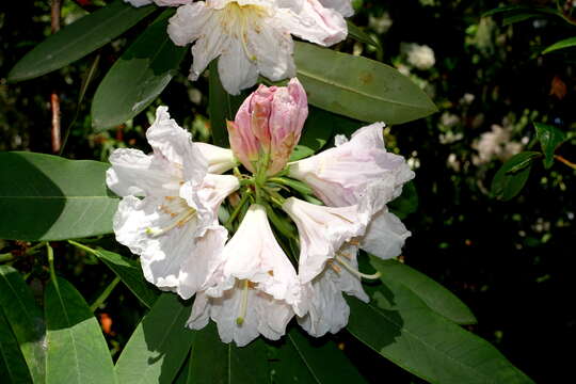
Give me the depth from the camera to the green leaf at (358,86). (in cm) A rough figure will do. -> Estimated at 40 cm.
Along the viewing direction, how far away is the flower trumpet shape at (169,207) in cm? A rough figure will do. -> 36 cm.
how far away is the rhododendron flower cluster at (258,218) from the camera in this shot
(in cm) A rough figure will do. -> Its depth is about 35 cm.
